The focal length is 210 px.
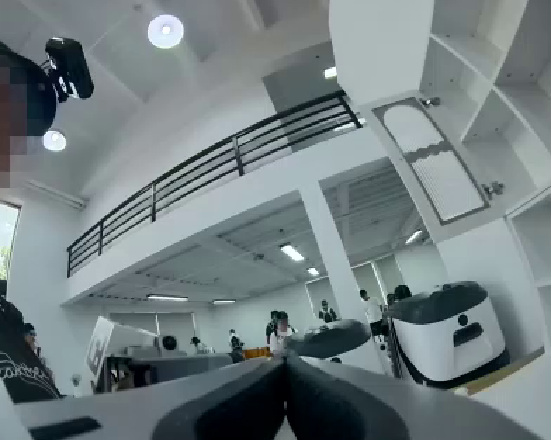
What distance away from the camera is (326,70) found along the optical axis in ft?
11.290

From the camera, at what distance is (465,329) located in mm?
674

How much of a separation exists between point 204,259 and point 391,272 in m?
5.184

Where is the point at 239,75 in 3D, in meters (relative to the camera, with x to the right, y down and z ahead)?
(-0.654, -2.634, 3.554)

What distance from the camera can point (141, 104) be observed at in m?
3.762

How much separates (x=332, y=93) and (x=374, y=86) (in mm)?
1209

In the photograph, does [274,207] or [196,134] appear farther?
[196,134]

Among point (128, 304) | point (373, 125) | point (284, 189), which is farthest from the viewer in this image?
point (128, 304)

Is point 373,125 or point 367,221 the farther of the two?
point 367,221

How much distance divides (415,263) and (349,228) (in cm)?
337.8

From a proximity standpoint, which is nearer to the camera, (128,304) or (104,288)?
(104,288)

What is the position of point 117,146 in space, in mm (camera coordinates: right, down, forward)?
(-3411, -1683, 4029)

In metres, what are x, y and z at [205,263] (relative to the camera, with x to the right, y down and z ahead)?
(-1.318, 0.797, 3.843)

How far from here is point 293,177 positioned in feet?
7.307

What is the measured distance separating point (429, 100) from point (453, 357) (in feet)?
3.735

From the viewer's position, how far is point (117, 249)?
9.845 ft

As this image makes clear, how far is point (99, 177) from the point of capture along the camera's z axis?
13.471ft

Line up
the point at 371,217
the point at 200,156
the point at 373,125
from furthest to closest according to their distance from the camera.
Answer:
the point at 371,217 → the point at 200,156 → the point at 373,125

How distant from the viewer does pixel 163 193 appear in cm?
318.3

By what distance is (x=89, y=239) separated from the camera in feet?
11.751

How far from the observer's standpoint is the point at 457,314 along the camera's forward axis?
718 mm

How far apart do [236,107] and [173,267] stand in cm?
303.5

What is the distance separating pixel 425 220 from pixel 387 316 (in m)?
0.841
